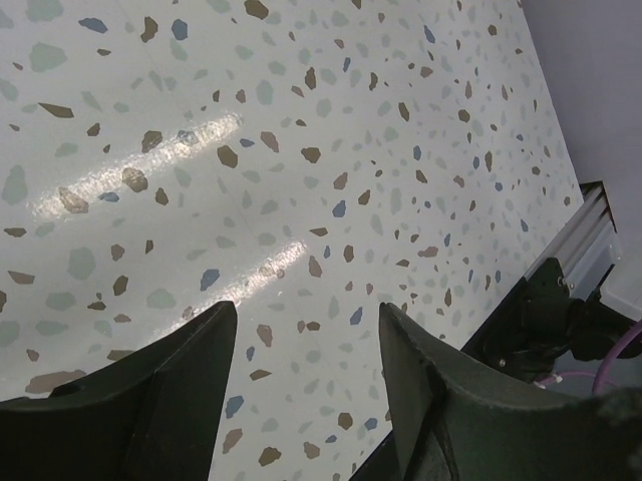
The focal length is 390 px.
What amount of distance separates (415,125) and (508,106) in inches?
7.06

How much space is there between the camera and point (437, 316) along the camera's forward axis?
1.421ft

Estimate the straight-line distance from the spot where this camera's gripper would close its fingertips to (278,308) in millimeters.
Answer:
187

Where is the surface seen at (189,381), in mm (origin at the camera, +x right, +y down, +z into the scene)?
(-34, 34, 96)

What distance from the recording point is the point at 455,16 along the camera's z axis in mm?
462

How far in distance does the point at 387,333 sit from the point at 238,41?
0.933 feet

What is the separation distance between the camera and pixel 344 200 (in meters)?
0.369

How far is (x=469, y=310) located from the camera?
0.462 meters

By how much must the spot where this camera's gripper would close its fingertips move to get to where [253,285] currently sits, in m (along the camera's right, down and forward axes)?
(-0.052, 0.009, 0.170)

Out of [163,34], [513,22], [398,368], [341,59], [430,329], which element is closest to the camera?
[398,368]

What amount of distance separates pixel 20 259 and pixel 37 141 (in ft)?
0.242

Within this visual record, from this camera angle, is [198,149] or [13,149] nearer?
[13,149]

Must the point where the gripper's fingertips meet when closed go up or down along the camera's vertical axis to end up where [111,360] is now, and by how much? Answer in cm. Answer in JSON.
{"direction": "down", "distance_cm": 5.4}

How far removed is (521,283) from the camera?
516 mm

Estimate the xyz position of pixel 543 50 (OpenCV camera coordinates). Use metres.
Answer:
(0.325, -0.291, 0.582)

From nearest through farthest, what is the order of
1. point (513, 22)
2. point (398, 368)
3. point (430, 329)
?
point (398, 368) < point (430, 329) < point (513, 22)

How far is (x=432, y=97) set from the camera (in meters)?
0.437

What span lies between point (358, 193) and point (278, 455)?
0.797 feet

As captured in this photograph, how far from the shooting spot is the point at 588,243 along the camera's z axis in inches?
24.04

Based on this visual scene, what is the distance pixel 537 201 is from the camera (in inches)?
21.49

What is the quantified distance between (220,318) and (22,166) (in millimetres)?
204

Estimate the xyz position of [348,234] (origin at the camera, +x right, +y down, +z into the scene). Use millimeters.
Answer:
(20, -8, 370)

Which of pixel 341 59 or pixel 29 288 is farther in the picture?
pixel 341 59

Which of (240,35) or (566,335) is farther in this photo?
(566,335)

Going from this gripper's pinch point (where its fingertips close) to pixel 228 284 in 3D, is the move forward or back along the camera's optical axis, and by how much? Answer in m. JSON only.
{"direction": "forward", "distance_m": 0.159}

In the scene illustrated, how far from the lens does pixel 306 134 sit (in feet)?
1.142

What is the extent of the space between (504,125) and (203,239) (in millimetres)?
417
